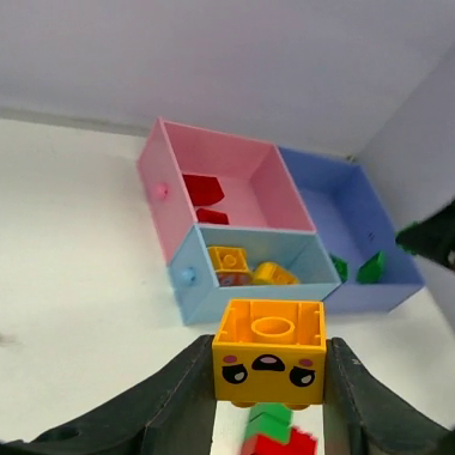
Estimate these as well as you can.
1. Which horizontal direction does the yellow brick at (268, 347) take toward the green lego at (369, 274) in this image, right or left?
right
2. From this view, does the yellow brick at (268, 347) appear wider than 2 inches? True or false?
False.
3. Is the yellow brick at (268, 347) farther from the camera or closer to it than the green lego at (369, 274)?
closer
4. Should the green lego at (369, 274) go down or up in the frame in order to reach the yellow brick at (268, 347)?
down
